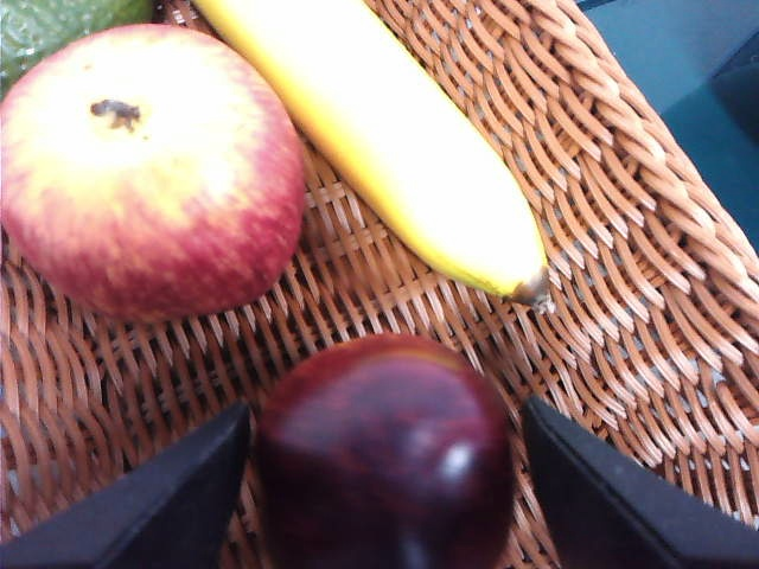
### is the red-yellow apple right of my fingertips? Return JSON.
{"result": false}

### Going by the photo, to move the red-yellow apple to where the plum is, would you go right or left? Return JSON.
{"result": "right"}

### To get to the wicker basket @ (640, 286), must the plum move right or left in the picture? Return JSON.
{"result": "right"}

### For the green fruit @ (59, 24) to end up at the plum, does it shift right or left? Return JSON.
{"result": "right"}

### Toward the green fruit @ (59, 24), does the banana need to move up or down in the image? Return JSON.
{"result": "up"}

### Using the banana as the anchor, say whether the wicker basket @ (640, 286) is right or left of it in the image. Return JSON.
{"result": "right"}

